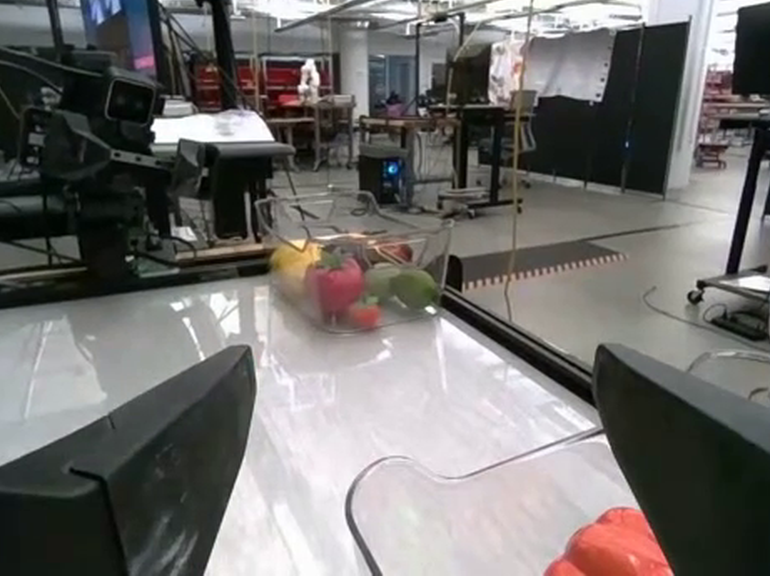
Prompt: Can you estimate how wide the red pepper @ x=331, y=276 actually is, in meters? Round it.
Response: about 0.06 m

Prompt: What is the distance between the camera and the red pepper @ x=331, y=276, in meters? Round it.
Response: about 0.57 m

